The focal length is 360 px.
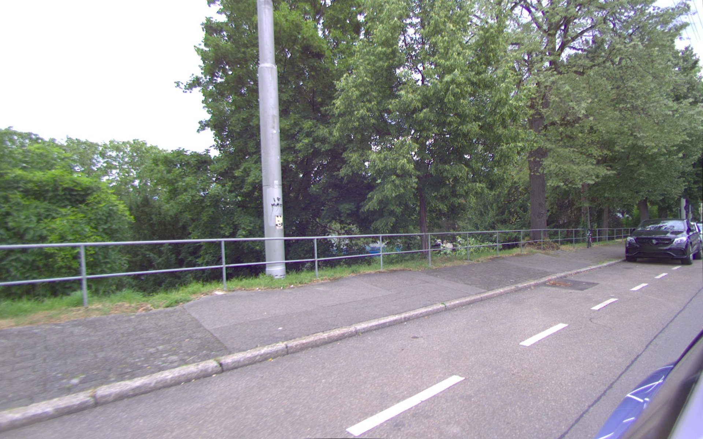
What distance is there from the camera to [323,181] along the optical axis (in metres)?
11.6

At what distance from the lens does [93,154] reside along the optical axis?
42.2 m

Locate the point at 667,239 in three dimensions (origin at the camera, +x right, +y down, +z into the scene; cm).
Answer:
(1181, 86, 1339)

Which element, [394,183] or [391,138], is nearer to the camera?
[394,183]

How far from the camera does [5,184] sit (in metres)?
6.38

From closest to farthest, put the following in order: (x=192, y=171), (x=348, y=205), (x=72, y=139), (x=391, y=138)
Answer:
(x=391, y=138) → (x=348, y=205) → (x=192, y=171) → (x=72, y=139)

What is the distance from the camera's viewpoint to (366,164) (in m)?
10.1

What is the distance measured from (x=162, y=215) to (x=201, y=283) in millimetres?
4299

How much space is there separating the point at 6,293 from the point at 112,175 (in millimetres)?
47289

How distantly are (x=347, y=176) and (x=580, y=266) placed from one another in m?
7.98

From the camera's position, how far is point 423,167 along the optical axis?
10.2 meters

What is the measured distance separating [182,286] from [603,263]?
1578 cm

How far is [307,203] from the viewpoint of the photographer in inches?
516

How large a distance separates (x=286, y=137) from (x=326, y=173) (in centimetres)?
177

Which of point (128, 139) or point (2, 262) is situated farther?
point (128, 139)

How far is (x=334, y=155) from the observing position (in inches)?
544

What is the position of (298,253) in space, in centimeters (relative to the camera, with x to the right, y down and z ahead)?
(-185, 141, 1389)

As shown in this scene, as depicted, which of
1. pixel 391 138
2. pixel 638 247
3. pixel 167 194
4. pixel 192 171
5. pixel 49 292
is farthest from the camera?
pixel 638 247

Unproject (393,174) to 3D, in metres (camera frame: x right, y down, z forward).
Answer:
(1.40, -1.17, 10.83)

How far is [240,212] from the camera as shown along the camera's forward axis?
12.3 meters

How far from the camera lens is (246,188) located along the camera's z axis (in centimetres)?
1177

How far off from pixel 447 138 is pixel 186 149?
342 inches

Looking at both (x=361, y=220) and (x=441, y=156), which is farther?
(x=361, y=220)
